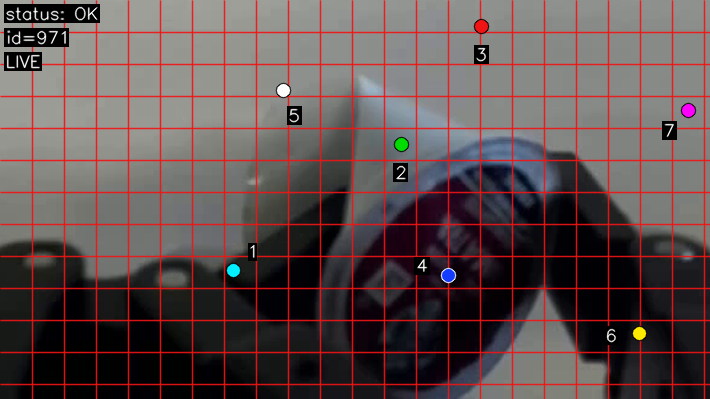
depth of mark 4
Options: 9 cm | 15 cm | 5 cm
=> 15 cm
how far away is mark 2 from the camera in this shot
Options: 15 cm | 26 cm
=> 15 cm
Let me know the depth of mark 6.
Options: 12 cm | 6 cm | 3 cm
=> 12 cm
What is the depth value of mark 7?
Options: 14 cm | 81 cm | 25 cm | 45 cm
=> 25 cm
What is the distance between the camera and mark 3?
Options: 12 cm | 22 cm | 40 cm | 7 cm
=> 22 cm
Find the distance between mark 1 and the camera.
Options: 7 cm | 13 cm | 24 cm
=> 13 cm
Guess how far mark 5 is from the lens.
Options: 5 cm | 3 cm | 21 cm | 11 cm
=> 21 cm
